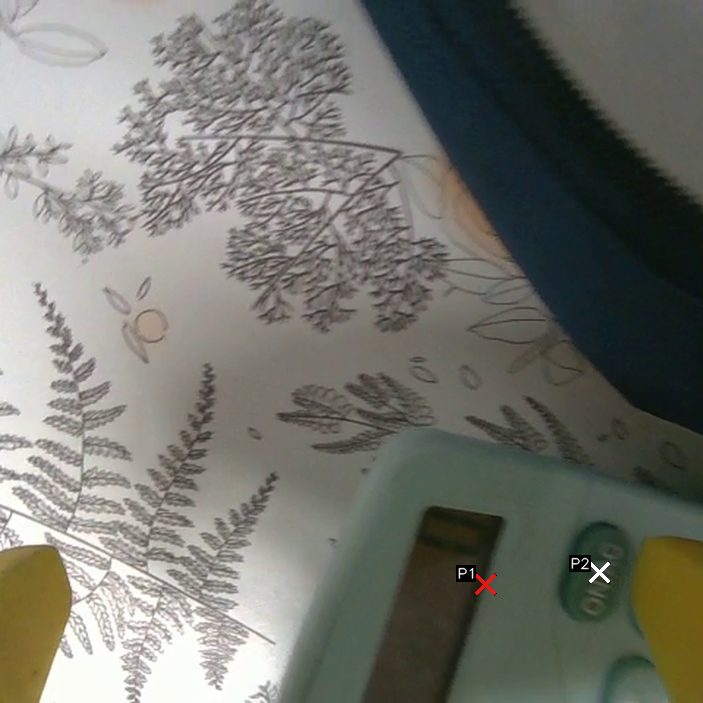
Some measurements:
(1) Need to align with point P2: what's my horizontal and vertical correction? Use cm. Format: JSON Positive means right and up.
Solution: {"right_cm": 4.4, "up_cm": -0.6}
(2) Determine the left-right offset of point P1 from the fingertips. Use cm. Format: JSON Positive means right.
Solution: {"right_cm": 2.2}
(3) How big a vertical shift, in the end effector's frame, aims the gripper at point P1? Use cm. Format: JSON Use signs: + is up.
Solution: {"up_cm": -0.3}
